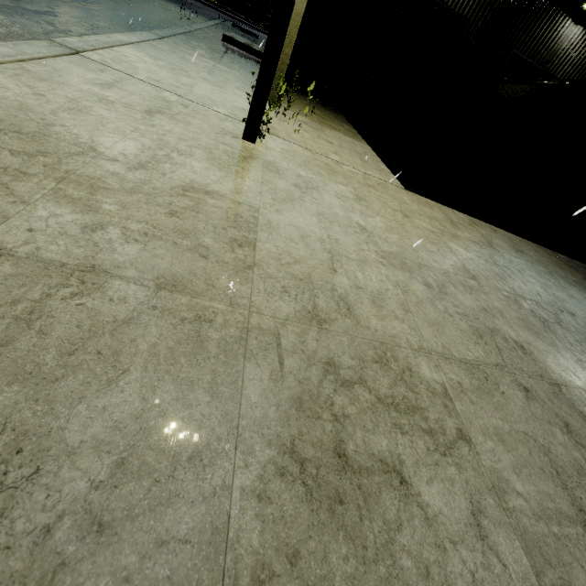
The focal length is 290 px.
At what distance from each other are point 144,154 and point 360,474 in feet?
9.05

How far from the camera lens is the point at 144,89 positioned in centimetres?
370

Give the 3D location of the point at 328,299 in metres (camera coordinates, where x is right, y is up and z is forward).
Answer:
(0.24, -0.05, 1.97)

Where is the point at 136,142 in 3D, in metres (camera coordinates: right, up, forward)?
(-1.37, 1.32, 2.57)

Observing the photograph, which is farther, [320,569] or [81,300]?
[81,300]

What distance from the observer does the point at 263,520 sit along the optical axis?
97 cm

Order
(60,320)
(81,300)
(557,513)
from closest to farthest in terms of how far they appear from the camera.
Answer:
1. (60,320)
2. (81,300)
3. (557,513)

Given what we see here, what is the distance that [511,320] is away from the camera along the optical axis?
9.28 feet

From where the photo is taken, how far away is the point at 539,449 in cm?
170

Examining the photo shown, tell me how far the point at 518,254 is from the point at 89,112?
6.05 m

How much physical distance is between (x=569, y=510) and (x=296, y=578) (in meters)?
1.50

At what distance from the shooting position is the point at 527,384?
2143 millimetres

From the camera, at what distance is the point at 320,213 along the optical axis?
9.70 ft

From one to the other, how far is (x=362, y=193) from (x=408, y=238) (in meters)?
1.00

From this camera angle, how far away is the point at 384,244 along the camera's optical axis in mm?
3014

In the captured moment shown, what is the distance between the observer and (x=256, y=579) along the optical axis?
0.86 meters

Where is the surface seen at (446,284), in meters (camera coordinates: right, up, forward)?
(1.50, 0.09, 2.87)

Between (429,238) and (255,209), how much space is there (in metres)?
2.37

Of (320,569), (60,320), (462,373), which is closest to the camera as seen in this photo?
(320,569)

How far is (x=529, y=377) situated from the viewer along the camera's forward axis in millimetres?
2215

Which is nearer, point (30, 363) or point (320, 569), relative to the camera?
point (320, 569)

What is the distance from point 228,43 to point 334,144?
9.84m

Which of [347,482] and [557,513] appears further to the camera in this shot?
[557,513]
